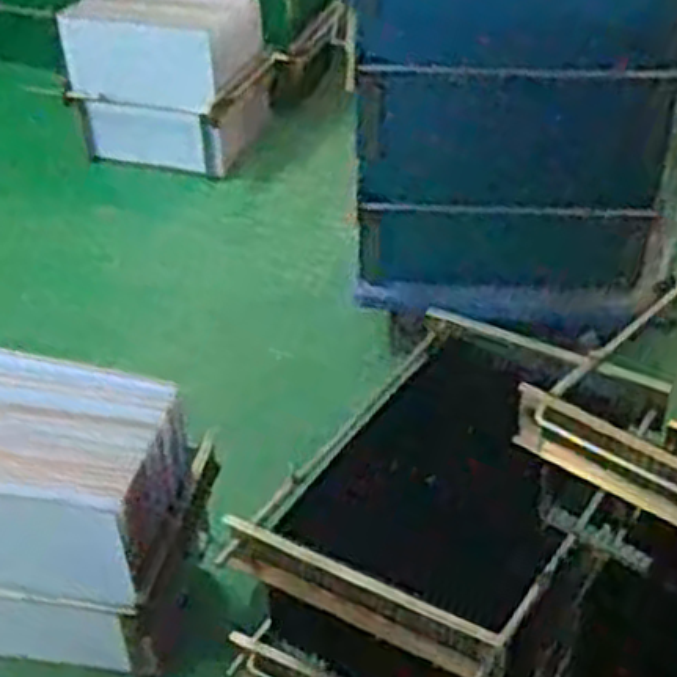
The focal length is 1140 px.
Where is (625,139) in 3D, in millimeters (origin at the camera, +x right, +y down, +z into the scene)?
(610, -421, 2462)

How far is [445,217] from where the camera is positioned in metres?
2.565

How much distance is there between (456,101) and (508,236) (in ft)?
1.027

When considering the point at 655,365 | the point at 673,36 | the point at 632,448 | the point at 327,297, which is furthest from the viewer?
the point at 327,297

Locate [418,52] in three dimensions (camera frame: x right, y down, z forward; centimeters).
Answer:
(17.0, -60.2, 247.4)

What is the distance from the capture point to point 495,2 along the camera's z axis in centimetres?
242.7

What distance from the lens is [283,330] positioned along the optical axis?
9.263 ft

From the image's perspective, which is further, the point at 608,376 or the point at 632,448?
the point at 608,376

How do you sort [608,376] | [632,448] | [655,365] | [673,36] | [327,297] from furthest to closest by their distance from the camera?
[327,297]
[673,36]
[655,365]
[608,376]
[632,448]

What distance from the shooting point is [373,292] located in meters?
2.641

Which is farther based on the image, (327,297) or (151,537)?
(327,297)

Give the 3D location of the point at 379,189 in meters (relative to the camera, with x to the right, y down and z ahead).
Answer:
(0.090, -0.327, 2.554)

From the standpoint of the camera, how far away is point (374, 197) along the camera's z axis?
2554 mm

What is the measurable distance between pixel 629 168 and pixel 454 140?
0.377 metres

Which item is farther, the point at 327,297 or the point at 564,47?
the point at 327,297

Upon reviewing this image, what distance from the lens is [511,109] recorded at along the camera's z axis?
8.223 feet

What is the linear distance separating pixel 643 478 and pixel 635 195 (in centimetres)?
121.7

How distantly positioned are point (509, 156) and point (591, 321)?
40.3 centimetres

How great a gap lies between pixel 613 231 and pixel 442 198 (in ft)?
1.244

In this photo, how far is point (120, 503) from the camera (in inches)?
70.26

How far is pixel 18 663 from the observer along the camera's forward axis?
6.230 feet

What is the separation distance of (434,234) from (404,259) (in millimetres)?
87

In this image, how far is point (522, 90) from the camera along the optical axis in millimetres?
2491
